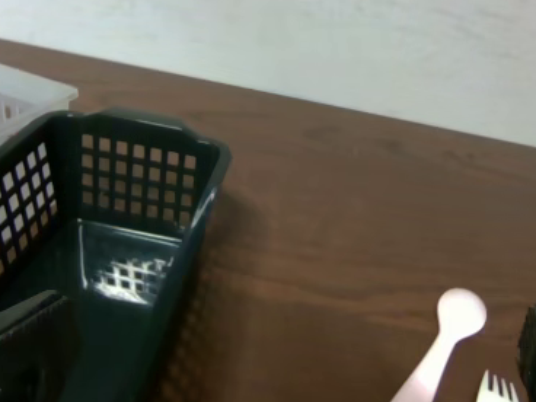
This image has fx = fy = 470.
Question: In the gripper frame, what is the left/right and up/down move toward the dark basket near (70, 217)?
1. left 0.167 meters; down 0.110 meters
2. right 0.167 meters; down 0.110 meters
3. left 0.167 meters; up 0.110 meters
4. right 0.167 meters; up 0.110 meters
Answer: 1.

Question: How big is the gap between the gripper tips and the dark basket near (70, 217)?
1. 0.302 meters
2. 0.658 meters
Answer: 1.

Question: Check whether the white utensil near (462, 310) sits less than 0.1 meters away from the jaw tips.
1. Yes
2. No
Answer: 2.

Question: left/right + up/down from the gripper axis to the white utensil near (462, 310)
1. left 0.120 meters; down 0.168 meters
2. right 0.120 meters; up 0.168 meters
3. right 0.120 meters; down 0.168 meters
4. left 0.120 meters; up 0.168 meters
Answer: 3.

